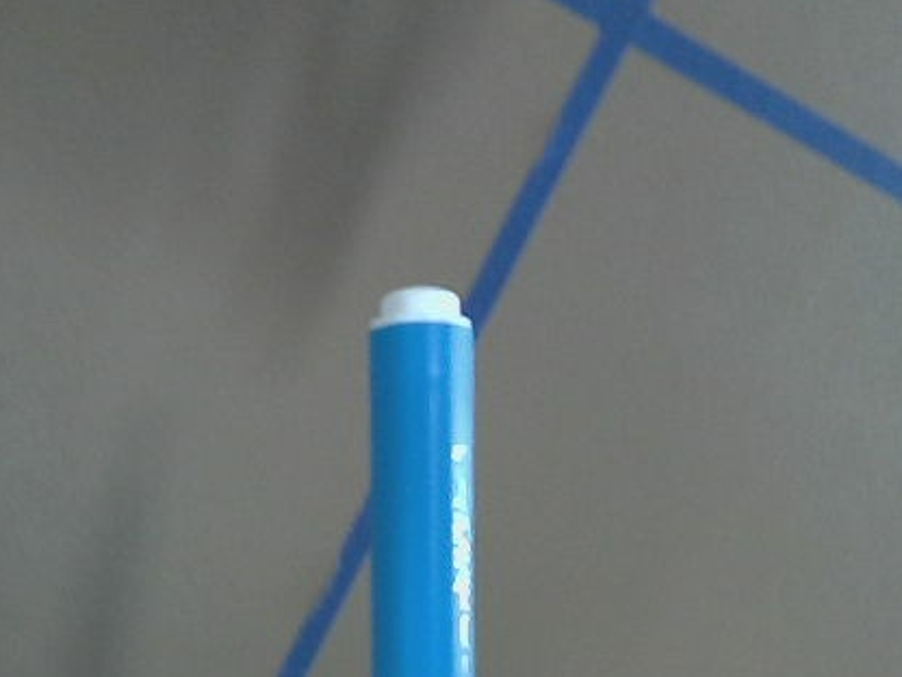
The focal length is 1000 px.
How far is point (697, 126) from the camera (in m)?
0.301
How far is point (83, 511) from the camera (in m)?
0.288
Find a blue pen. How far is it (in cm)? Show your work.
Location: (419, 335)
Edge pixels: (374, 636), (474, 635)
Apparent size = √((474 - 374)² + (636 - 635)²) = 100 px
Real size ≈ 1.5 cm
Depth = focal length · real size / apparent size = 1000 · 1.5 / 100 = 15.0 cm
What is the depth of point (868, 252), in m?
0.338
